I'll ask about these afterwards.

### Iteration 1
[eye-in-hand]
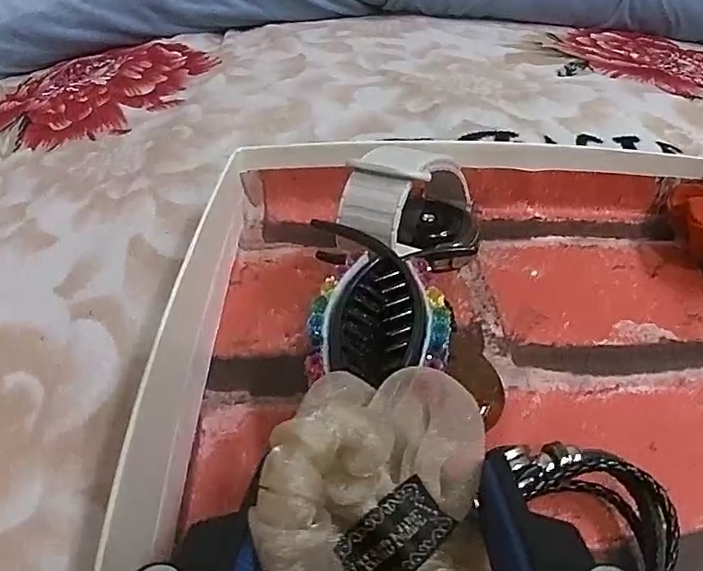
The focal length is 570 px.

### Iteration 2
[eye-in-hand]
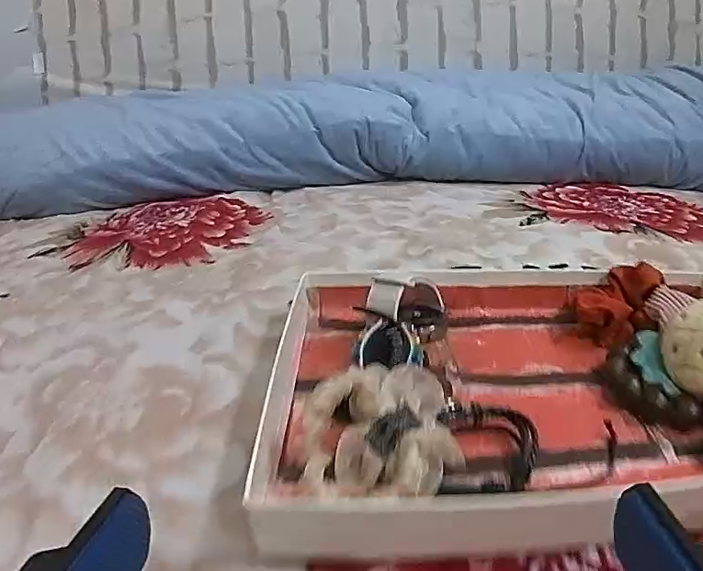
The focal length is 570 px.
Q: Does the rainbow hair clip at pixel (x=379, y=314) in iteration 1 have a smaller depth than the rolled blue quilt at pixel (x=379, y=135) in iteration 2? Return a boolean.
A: True
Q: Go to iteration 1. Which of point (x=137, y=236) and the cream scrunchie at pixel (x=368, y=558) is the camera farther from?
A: point (x=137, y=236)
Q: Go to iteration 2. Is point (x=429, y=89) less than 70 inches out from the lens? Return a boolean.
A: True
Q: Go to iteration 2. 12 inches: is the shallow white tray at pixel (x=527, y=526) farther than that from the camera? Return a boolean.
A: False
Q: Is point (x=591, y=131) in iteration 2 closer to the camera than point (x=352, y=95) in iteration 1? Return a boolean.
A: False
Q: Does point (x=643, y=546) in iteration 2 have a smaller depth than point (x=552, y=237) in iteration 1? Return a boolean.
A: True
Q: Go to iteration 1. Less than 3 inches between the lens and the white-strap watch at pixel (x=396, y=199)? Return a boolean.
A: False
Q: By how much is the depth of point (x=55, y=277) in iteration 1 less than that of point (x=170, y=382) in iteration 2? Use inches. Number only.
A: 4.5
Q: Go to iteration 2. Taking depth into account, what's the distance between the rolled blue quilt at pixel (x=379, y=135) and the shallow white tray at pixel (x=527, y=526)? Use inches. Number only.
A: 25.8
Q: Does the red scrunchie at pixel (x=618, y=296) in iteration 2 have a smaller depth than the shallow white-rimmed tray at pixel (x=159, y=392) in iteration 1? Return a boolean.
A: False
